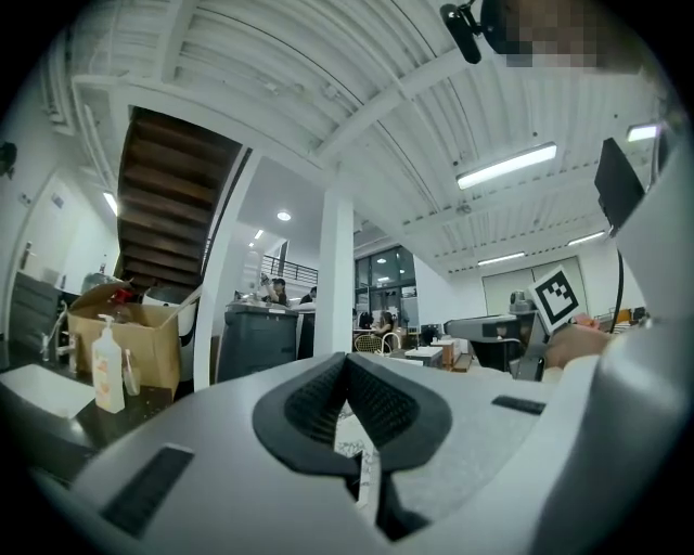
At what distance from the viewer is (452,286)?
5.274 metres

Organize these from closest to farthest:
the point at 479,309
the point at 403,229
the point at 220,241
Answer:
1. the point at 220,241
2. the point at 403,229
3. the point at 479,309

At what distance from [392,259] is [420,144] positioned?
553.8 centimetres

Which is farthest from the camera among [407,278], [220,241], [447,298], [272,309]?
[407,278]

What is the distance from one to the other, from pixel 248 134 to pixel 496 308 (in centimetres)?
686.1

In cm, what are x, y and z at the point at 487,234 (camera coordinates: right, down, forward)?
(316.5, -88.6, 293.4)

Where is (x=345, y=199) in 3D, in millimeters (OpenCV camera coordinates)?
(-9, -765, 1592)

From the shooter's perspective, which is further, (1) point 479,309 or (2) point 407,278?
(2) point 407,278

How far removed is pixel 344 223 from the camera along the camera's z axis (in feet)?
4.928

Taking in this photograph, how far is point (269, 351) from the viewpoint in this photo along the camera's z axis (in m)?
1.068

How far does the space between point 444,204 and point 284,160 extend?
2.311m

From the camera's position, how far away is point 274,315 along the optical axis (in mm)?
1173

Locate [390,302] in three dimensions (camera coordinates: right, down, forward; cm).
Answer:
(177.4, 115.1, 629.3)

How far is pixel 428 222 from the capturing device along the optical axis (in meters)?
2.537

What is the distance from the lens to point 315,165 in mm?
1423

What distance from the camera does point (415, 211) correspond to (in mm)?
2472

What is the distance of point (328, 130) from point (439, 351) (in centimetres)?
324.5

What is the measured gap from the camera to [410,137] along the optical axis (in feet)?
4.272

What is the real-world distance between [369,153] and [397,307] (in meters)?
5.538

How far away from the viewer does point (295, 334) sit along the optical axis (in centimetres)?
130.3

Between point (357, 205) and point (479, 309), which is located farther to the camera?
point (479, 309)

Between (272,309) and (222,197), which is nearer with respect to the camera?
(272,309)

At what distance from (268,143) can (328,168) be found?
65.0cm
